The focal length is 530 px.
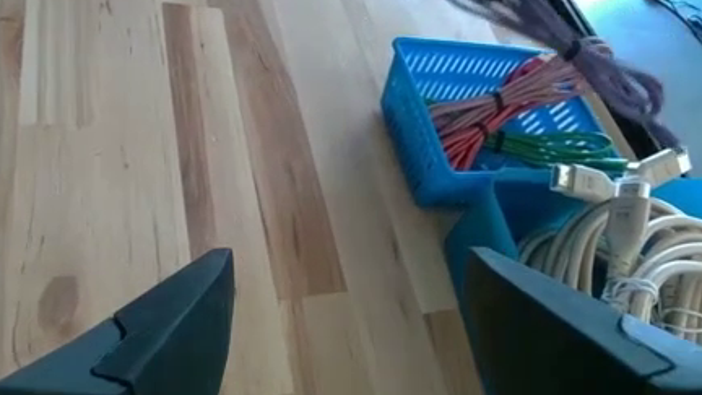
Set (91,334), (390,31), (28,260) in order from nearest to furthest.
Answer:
(91,334) → (28,260) → (390,31)

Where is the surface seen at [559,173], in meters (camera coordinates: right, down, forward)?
(0.121, -0.015, 0.318)

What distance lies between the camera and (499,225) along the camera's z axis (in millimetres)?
292

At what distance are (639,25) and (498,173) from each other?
2.805m

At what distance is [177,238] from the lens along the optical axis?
0.928ft

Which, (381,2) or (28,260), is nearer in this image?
(28,260)

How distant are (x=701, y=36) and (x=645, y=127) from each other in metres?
2.941

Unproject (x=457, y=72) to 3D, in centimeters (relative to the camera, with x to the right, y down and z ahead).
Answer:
(7.8, -9.3, 39.4)

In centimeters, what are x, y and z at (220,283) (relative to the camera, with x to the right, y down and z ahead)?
(-2.3, 1.5, 9.0)

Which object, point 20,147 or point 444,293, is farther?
point 444,293

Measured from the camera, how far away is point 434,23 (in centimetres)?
48.4

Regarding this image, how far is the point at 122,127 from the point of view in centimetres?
30.4

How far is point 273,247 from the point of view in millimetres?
304

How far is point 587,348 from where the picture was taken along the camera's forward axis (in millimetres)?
72

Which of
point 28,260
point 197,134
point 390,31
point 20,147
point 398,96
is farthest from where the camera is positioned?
point 390,31

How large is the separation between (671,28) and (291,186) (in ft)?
10.098

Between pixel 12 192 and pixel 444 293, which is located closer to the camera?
pixel 12 192

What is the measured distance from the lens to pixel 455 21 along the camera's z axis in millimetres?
498

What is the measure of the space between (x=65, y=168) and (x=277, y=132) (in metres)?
0.131

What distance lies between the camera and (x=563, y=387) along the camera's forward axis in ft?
0.253

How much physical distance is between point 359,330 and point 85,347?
0.245 metres

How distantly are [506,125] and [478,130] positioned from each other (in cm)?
4.2

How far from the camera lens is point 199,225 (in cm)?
29.2
